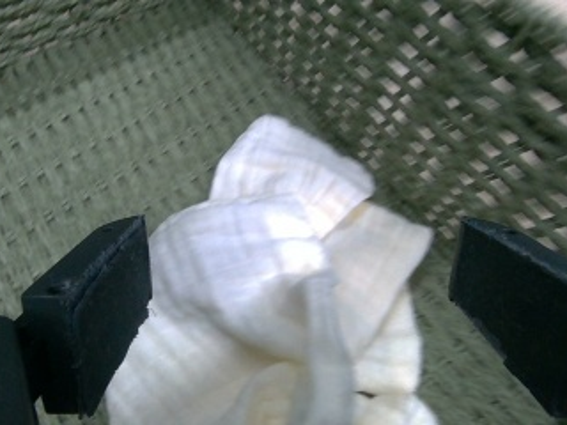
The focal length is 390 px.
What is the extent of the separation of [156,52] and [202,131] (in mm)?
72

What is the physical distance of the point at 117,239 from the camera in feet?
0.26

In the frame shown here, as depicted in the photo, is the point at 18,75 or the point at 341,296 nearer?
the point at 341,296

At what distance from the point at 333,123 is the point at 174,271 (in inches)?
4.78

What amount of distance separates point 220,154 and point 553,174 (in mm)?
158

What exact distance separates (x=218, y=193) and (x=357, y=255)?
7.7cm

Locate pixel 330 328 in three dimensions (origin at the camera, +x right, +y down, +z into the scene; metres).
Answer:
(0.017, 0.042, 0.141)

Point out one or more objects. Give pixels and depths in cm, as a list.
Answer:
- cloth [282,293]: 15.5 cm

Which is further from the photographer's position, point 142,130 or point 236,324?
point 142,130

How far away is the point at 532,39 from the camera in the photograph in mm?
115

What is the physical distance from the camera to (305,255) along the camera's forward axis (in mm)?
161

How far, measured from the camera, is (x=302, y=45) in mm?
209

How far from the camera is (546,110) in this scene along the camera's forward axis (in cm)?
12.3

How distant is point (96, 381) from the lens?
0.225ft

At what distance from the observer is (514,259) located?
7.7cm

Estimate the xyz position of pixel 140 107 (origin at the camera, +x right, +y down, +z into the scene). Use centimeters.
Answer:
(-8.8, -6.5, 23.4)

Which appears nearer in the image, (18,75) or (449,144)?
(449,144)

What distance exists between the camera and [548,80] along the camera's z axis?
0.386ft
